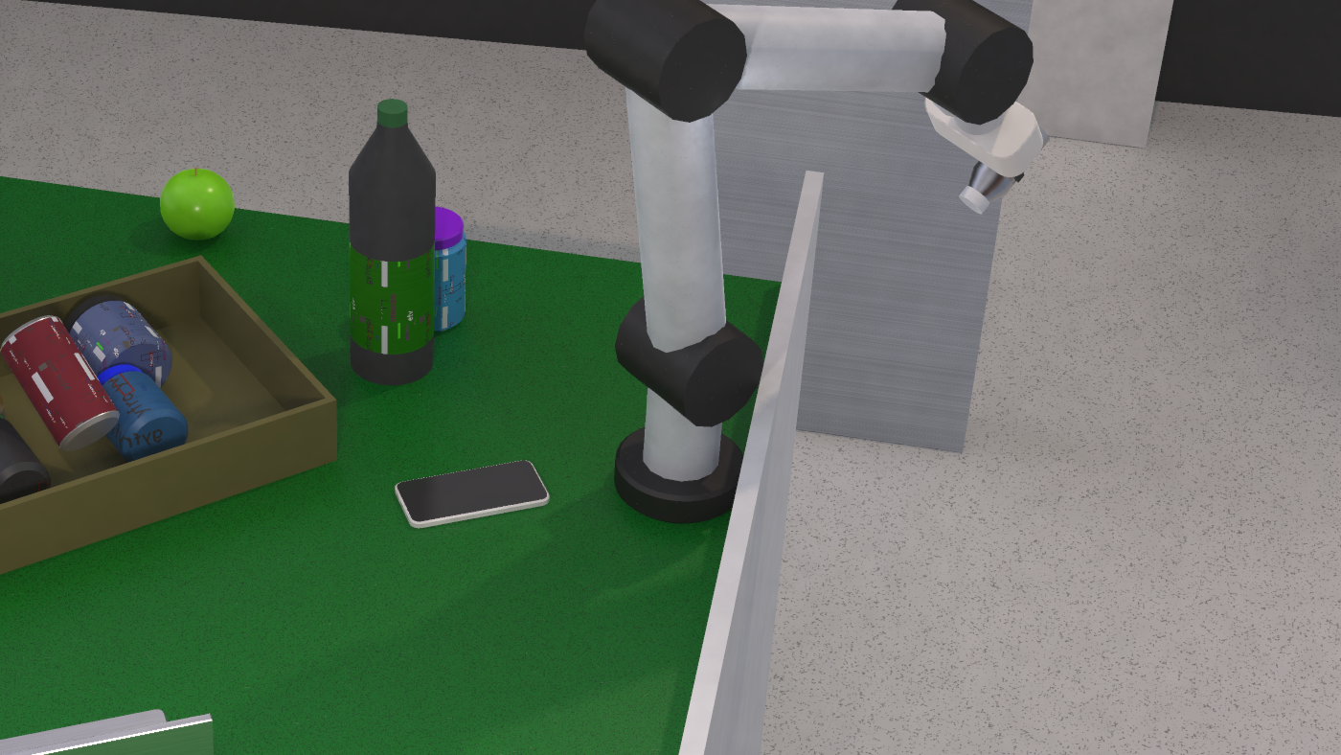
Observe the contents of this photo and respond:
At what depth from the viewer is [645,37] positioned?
2347 millimetres

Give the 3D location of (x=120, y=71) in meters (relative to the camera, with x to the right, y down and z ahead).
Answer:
(-1.010, -0.561, 4.960)

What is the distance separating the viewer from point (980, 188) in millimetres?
2785

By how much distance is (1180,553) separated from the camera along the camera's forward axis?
3.996 meters

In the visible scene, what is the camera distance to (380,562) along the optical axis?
8.530ft

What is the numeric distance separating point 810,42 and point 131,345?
78.2 cm

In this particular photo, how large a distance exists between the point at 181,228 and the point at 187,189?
0.147 ft

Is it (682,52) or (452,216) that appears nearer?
(682,52)

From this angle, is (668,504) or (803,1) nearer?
(668,504)

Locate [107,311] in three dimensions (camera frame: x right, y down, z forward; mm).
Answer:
(-575, -67, 2764)

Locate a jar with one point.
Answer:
(142, 414)

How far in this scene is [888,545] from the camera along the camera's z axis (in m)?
3.968

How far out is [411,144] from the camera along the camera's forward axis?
2.706m

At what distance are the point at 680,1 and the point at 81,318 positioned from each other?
0.781 meters

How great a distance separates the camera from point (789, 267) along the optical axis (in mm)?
2808

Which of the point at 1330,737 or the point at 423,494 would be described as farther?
the point at 1330,737

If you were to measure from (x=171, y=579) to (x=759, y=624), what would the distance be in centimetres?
66.9

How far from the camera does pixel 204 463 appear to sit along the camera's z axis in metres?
2.627
